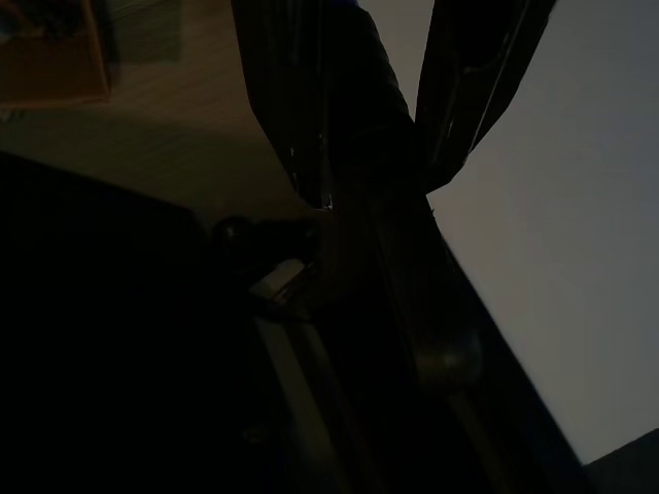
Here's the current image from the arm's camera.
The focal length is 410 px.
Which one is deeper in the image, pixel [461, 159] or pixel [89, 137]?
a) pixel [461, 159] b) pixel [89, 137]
b
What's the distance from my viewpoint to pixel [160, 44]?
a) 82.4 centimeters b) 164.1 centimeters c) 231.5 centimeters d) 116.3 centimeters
a
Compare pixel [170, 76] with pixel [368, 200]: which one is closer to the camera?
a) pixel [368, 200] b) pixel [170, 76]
a
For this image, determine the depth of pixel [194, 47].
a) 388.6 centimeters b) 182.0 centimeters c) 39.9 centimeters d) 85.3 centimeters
d
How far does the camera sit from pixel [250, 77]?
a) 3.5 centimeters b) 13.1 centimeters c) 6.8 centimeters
c
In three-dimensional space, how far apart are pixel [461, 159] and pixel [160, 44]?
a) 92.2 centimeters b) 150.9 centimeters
a
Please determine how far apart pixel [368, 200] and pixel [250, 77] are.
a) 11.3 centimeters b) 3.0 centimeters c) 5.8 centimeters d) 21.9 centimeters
b
